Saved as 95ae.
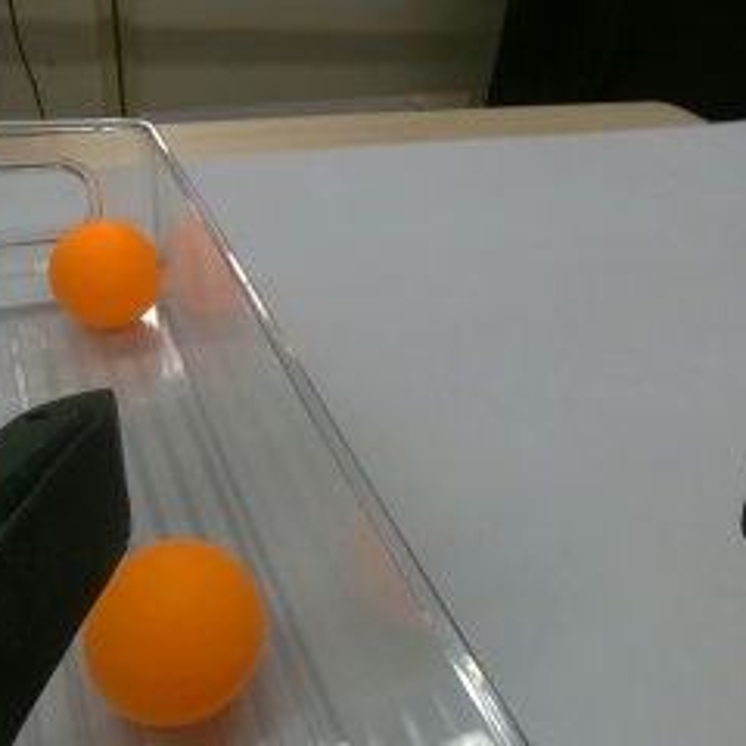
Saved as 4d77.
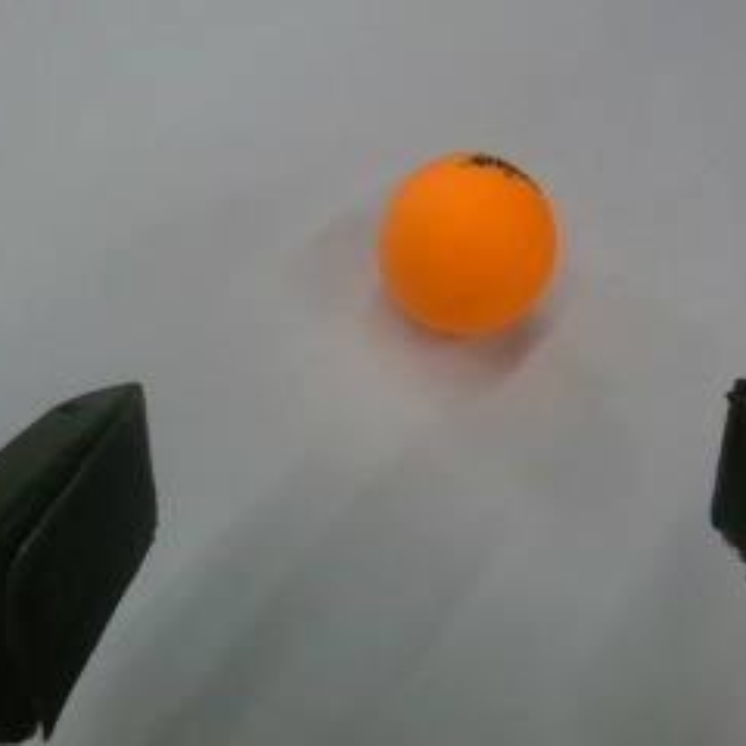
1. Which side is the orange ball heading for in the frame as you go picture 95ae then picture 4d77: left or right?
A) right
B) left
A) right
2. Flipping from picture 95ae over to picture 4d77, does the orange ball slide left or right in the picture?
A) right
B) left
A) right
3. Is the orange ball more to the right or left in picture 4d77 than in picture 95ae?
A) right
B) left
A) right
